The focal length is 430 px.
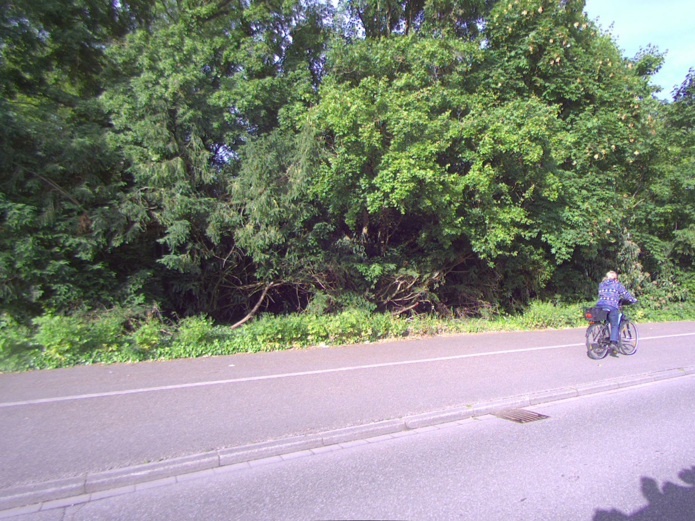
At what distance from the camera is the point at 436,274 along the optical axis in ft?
47.1

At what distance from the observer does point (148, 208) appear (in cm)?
891

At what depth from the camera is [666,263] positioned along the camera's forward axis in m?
17.2

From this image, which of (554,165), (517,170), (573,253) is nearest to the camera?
(517,170)

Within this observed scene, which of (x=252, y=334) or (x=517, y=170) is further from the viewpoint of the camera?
(x=517, y=170)

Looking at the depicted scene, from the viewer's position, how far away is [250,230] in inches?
347

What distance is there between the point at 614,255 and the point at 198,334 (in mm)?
14108

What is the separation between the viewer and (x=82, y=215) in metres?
8.55

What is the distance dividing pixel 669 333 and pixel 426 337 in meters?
6.89

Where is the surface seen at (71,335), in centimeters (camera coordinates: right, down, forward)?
(-450, 119, 720)

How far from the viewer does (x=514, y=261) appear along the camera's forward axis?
13.5 meters

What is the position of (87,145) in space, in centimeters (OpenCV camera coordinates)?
(-502, -214, 853)

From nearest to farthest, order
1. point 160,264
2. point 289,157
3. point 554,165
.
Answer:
point 289,157 < point 160,264 < point 554,165

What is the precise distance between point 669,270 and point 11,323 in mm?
21610

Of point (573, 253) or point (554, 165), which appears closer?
point (554, 165)

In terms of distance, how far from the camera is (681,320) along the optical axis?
13657 millimetres

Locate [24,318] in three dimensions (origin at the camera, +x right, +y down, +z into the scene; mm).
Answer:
(-5805, 1003, 7952)

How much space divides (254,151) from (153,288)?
437 centimetres

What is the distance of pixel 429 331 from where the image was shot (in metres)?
10.3

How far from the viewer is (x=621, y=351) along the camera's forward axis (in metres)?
8.47

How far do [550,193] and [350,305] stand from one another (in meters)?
5.81

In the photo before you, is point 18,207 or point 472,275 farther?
point 472,275

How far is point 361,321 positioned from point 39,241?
6177 mm
